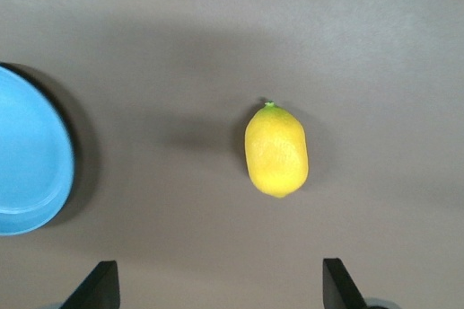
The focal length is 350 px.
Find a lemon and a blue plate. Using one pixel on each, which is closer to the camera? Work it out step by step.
Lemon: at (275, 137), depth ≈ 30.8 cm
Blue plate: at (13, 148), depth ≈ 37.9 cm
Comparison: 30.8 < 37.9
Closer to the camera: lemon
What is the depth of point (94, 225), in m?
0.41
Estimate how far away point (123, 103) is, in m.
0.37
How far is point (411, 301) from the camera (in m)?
0.40
